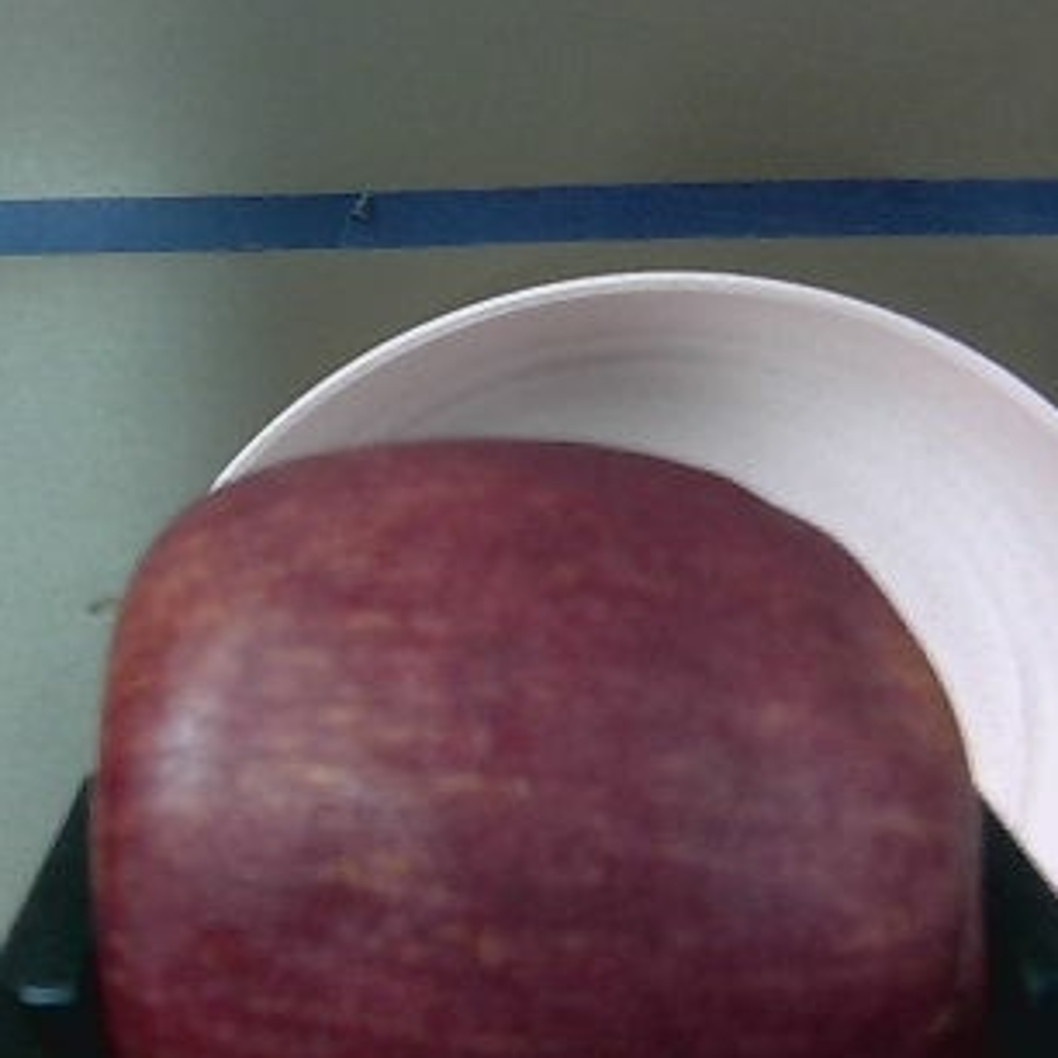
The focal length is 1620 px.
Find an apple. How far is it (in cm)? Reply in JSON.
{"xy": [537, 807], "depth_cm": 10.7}
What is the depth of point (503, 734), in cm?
10.9
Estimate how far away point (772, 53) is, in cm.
27.8
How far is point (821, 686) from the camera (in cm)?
11.5
